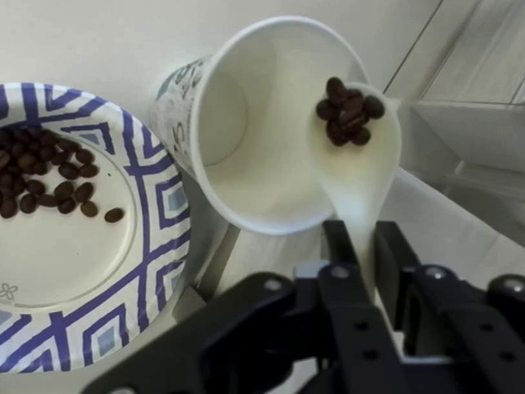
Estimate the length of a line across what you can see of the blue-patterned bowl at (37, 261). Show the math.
Real size: about 14.2 cm
Edge pixels: (22, 83), (22, 372)
Size in pixels = 372 - 83 = 289 px
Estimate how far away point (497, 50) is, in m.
0.325
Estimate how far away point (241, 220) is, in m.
0.192
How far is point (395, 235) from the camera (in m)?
0.154
